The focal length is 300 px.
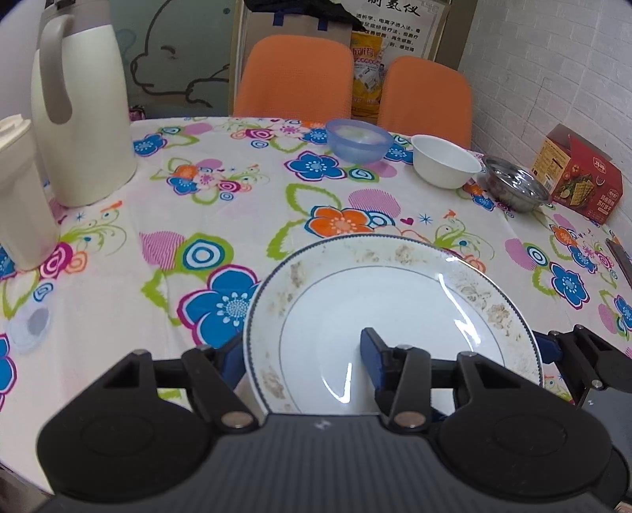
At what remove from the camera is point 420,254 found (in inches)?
7.81

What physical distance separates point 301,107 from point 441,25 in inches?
35.80

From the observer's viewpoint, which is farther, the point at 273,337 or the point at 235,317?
the point at 235,317

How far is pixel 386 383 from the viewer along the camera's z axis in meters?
0.107

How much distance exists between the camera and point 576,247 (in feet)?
1.254

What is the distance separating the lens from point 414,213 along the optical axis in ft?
1.123

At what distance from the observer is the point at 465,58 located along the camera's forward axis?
105.8 cm

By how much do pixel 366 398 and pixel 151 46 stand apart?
5.436 ft

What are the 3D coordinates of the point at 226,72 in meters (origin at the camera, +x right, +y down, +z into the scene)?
(-0.487, -0.930, 1.159)

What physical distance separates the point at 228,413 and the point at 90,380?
17.1 cm

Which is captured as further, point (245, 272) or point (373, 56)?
point (373, 56)

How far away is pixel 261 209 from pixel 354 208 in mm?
104

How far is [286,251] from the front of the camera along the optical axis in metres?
0.264

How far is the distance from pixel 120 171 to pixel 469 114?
3.553ft

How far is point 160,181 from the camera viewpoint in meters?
0.310

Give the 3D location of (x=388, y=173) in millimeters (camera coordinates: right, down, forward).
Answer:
(88, -129, 405)

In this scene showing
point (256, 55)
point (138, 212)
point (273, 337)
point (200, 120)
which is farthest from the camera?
point (256, 55)

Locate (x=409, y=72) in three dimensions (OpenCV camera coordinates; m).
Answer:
(0.277, -0.644, 0.815)

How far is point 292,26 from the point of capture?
0.857m

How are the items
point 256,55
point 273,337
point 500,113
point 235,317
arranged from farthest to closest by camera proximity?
point 500,113, point 256,55, point 235,317, point 273,337

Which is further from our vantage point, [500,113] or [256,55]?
[500,113]

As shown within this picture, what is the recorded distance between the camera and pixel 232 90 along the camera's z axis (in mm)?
1183

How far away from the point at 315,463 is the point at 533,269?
0.378m
